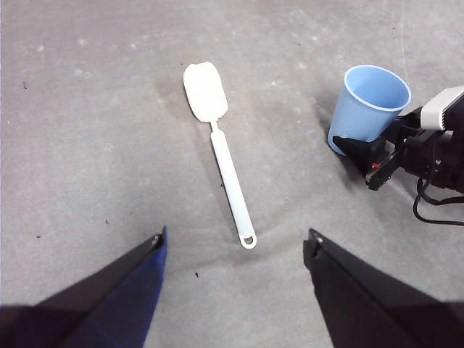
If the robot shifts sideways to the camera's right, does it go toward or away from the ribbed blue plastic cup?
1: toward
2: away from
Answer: 1: toward
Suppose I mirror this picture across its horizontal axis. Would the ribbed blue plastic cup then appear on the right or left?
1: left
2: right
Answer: 2: right
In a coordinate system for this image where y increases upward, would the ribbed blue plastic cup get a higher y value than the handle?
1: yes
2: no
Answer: 1: yes
